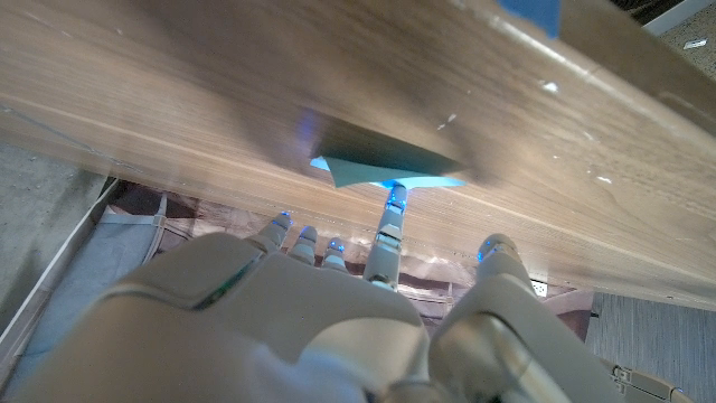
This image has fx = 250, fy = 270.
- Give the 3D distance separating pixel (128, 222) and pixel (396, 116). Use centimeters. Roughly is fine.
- Looks like 77 centimeters.
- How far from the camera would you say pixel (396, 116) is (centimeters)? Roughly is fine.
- Looks like 10 centimeters.
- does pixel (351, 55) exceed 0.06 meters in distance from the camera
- yes
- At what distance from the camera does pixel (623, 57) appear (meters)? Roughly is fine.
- Depth: 0.07 meters.
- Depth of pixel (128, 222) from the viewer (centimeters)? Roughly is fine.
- Roughly 60 centimeters.
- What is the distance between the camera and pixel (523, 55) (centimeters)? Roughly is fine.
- I'd say 7 centimeters.
